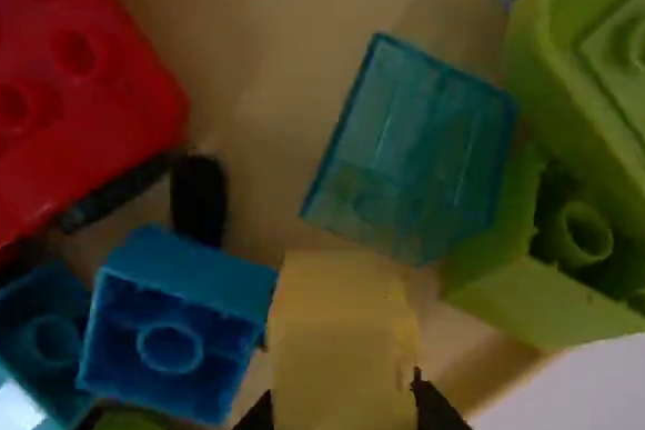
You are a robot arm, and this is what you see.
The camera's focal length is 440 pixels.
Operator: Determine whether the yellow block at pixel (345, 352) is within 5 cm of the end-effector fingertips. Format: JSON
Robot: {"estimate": true}
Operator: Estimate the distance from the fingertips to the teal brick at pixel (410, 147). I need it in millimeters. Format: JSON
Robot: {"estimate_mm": 57}
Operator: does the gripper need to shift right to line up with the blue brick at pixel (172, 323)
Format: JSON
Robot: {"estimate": false}
